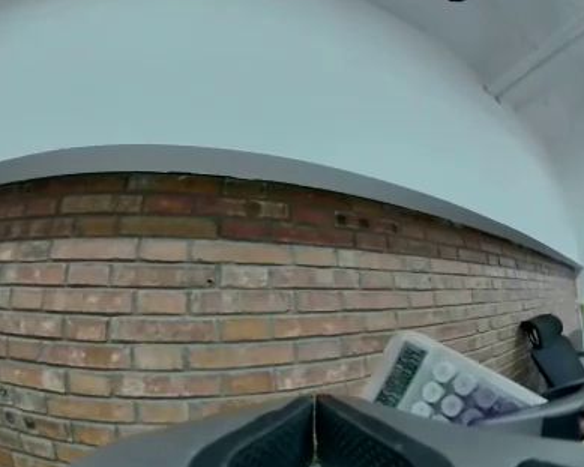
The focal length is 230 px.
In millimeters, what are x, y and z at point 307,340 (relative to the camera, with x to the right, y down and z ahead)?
(32, 241, 474)

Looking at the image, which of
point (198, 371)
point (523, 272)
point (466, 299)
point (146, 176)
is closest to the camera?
point (198, 371)

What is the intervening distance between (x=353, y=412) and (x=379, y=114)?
2.460ft

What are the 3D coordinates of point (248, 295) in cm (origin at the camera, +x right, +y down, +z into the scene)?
(-9.7, 13.2, 48.1)

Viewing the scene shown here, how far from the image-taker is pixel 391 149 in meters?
0.59

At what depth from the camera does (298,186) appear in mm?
620

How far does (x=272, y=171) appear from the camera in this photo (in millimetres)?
517

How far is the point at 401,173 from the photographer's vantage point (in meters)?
0.57

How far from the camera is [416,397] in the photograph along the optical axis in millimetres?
134

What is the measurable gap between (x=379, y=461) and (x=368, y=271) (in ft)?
1.87

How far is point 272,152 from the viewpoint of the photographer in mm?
466

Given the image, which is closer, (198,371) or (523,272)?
(198,371)

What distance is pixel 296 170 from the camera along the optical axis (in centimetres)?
51.2

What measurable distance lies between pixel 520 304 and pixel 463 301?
1.868ft

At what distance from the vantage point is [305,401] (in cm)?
8.4

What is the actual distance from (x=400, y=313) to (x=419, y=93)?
86.9 centimetres

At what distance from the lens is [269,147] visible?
0.47m

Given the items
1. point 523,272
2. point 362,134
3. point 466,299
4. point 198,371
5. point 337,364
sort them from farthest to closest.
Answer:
point 523,272, point 466,299, point 362,134, point 337,364, point 198,371

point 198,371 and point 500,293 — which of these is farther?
point 500,293

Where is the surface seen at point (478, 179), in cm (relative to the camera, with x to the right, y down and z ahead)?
(70.7, -24.6, 73.3)

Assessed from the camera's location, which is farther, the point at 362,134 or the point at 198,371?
the point at 362,134

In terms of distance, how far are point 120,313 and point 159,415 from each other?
226mm

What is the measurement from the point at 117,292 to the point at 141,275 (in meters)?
0.06
